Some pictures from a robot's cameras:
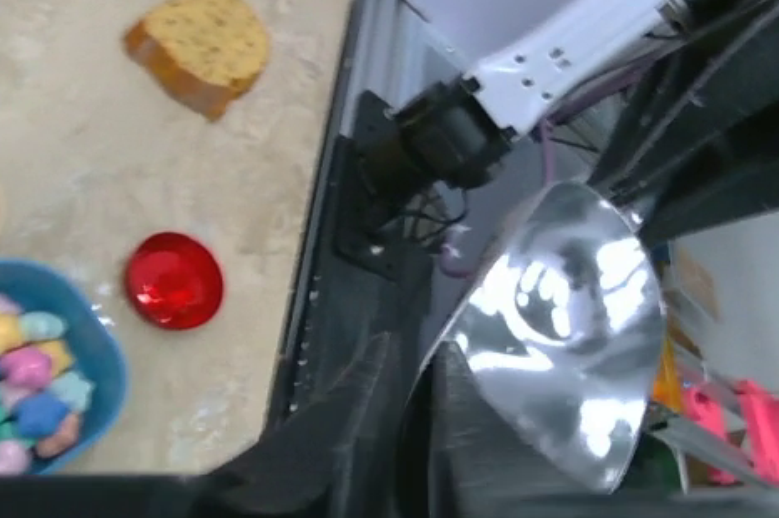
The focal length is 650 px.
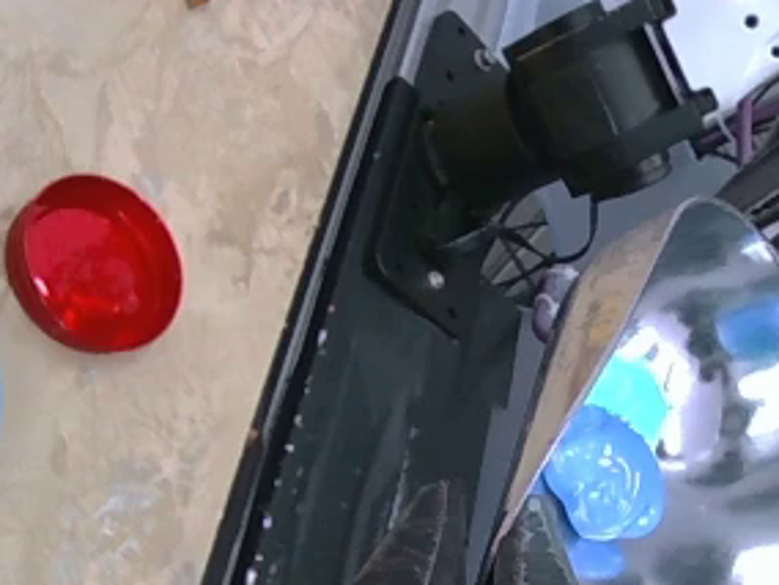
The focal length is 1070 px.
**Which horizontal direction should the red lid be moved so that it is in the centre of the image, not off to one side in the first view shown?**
right

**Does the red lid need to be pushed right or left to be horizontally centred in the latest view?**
right

